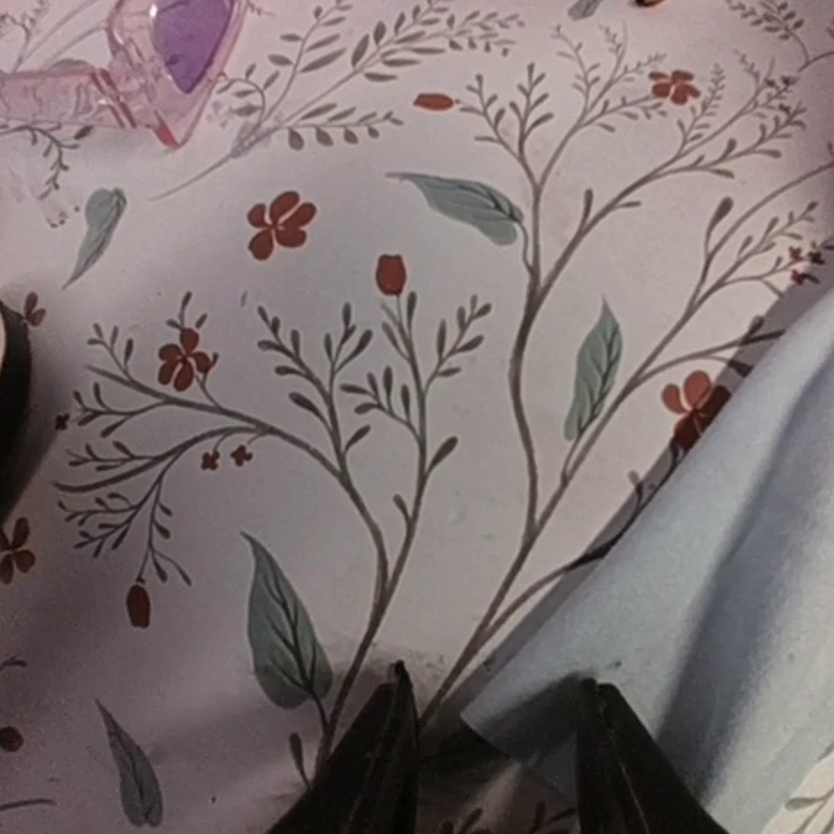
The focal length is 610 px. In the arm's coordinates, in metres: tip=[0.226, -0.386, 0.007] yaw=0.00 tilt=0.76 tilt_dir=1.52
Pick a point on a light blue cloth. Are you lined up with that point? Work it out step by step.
Light blue cloth: pixel (757, 596)
Where the gripper would land if lowered straight down: (497, 708)
Gap right in the picture ≈ 0.047 m
Gap up in the picture ≈ 0.017 m
Picture right, in the arm's axes = (cos(yaw), sin(yaw)) = (cos(0.00), sin(0.00)) = (1.000, 0.000)
Picture up, in the arm's axes = (-sin(yaw), cos(yaw)) = (0.000, 1.000)
Move = gap right × picture right + gap up × picture up = 0.047 × (1.000, 0.000) + 0.017 × (0.000, 1.000) = (0.047, 0.017) m
Target = tip + move = (0.226, -0.386) + (0.047, 0.017) = (0.273, -0.369) m
Length of the move = √(0.047² + 0.017²) = 0.050 m
Lined up (within 0.02 m)? 0.050 ≥ 0.02, so no
